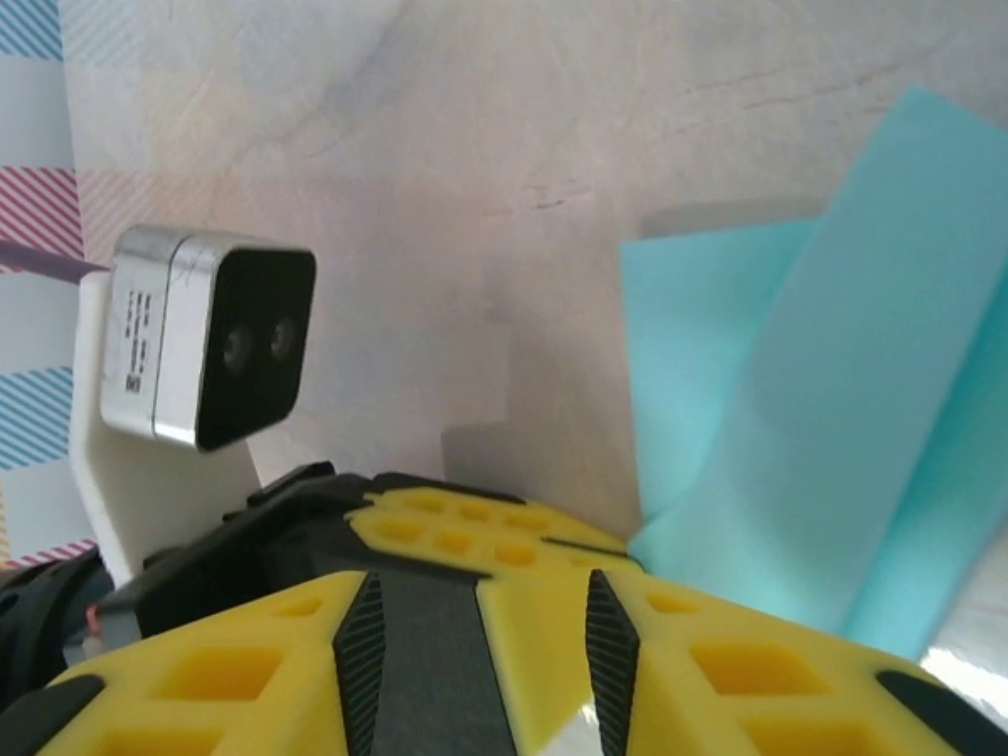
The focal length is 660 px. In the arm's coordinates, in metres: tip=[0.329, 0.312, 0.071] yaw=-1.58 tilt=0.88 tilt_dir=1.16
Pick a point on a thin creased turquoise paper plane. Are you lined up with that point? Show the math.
Thin creased turquoise paper plane: at (827, 372)
Spot straight below the gripper: (707, 496)
Offset right in the image ≈ 0.021 m
Offset up in the image ≈ 0.028 m
Image right, in the arm's axes = (cos(yaw), sin(yaw)) = (cos(-1.58), sin(-1.58)) = (-0.009, -1.000)
Image up, in the arm's axes = (-sin(yaw), cos(yaw)) = (1.000, -0.009)
Move = offset right × image right + offset up × image up = 0.021 × (-0.009, -1.000) + 0.028 × (1.000, -0.009) = (0.028, -0.021) m
Goal = tip + move = (0.329, 0.312) + (0.028, -0.021) = (0.357, 0.291) m
Length of the move = √(0.028² + (-0.021)²) = 0.035 m
Lined up (within 0.02 m)? 0.035 ≥ 0.02, so no
